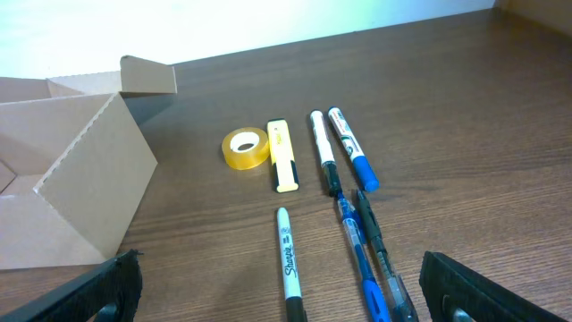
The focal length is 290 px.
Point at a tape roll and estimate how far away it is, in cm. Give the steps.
Location: (245, 142)
Opposite edges: (223, 151), (268, 145)
Span in pixels = √((268 - 223)² + (151 - 145)²) = 45 px
Actual span ≈ 5.3 cm
Distance from the camera = focal length × actual span / span in pixels = 290 × 5.3 / 45 = 34.2 cm
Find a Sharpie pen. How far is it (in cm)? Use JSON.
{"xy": [292, 292], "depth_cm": 21.7}
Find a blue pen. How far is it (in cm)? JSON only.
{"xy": [372, 291], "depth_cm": 21.2}
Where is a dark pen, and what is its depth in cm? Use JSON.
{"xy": [402, 309], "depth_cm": 20.3}
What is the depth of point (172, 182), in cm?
33.1
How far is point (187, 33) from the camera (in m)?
0.545
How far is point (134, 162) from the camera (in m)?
0.309
